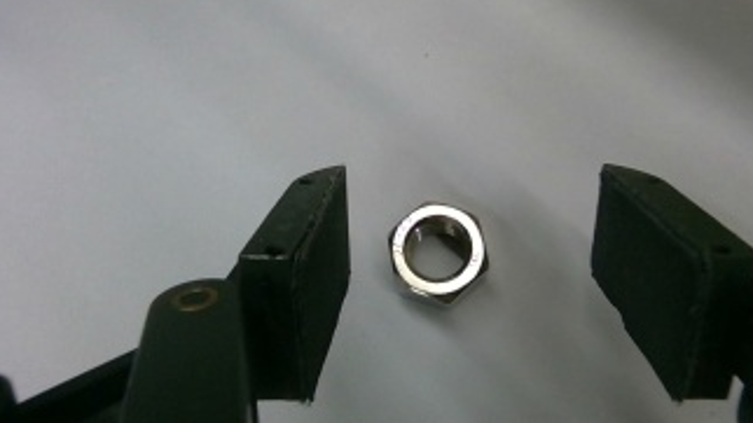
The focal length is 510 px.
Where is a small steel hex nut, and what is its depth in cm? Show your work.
Location: (438, 220)
Opposite edges: (403, 284), (476, 218)
Size in pixels = √((476 − 403)² + (284 − 218)²) = 98 px
Actual size ≈ 2.2 cm
Distance = focal length × actual size ÷ size in pixels = 510 × 2.2 ÷ 98 = 11.4 cm
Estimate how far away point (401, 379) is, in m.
0.110
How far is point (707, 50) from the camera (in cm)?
13.9
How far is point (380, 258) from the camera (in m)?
0.120
